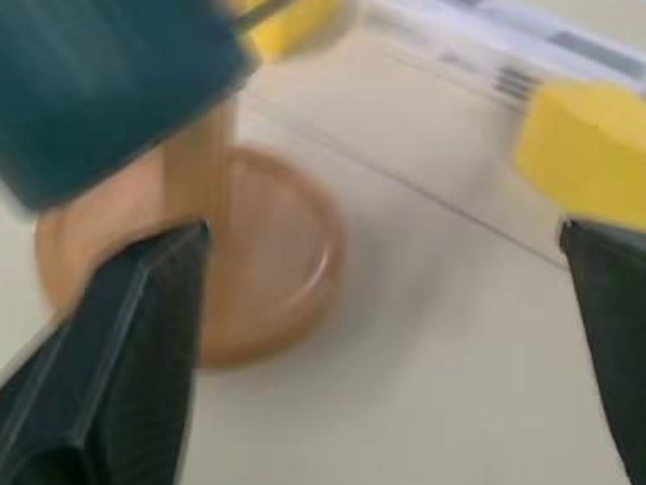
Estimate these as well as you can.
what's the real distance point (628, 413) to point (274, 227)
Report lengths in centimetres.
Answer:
Around 20.6 cm.
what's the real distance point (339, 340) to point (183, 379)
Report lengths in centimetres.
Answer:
Around 17.0 cm.
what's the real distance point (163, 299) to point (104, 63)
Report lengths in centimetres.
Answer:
Around 6.7 cm.
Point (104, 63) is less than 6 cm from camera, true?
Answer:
No
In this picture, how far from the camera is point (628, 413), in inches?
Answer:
3.2 in.
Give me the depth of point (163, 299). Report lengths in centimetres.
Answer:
7.9 cm from the camera.
